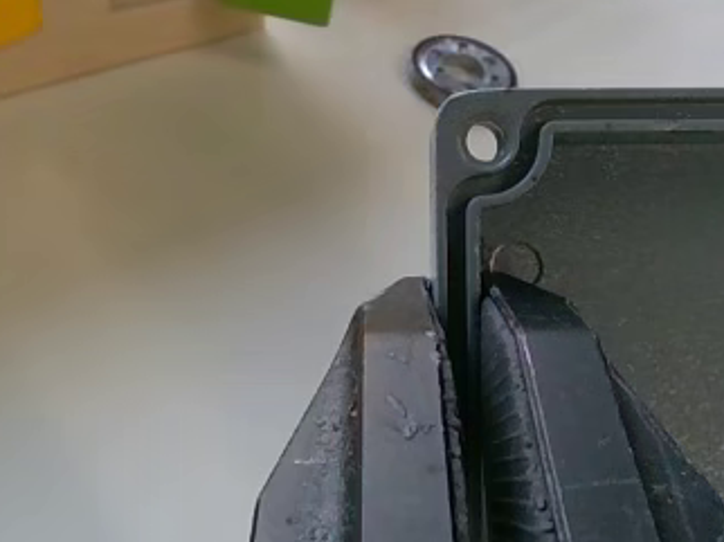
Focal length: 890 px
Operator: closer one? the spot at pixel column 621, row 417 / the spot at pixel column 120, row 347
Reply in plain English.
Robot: In this photo, of the spot at pixel column 621, row 417 and the spot at pixel column 120, row 347, the one closer to the camera is the spot at pixel column 621, row 417.
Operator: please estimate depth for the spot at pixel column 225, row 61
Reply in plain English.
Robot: In camera coordinates, the spot at pixel column 225, row 61 has a depth of 35 centimeters.
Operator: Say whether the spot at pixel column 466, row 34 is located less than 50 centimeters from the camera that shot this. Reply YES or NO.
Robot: YES
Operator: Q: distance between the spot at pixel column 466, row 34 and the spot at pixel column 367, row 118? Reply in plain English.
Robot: The Euclidean distance from the spot at pixel column 466, row 34 to the spot at pixel column 367, row 118 measures 8 centimeters.
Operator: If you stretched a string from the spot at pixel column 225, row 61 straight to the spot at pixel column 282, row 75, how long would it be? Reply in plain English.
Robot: A string stretched from the spot at pixel column 225, row 61 to the spot at pixel column 282, row 75 would measure 2 centimeters.
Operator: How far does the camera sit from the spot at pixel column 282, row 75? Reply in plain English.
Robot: Relative to the camera, the spot at pixel column 282, row 75 sits at a depth of 35 centimeters.
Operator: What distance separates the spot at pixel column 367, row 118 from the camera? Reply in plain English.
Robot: The spot at pixel column 367, row 118 sits 34 centimeters from the camera.
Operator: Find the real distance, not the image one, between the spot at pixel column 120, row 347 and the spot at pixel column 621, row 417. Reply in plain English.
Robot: distance from the spot at pixel column 120, row 347 to the spot at pixel column 621, row 417 is roughly 21 centimeters
